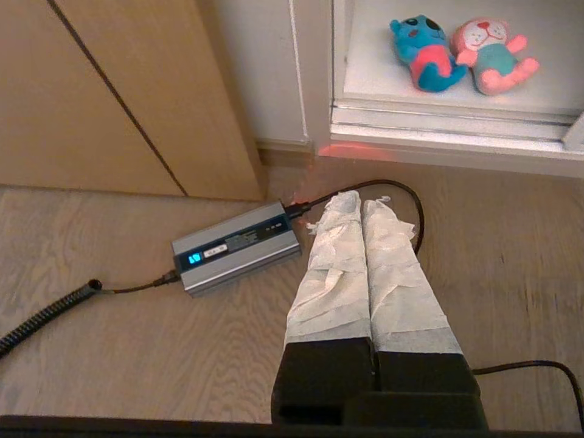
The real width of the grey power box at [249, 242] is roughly 11 centimeters.
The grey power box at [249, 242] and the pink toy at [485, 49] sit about 59 centimeters from each other.
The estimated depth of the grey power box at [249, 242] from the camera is 73 centimeters.
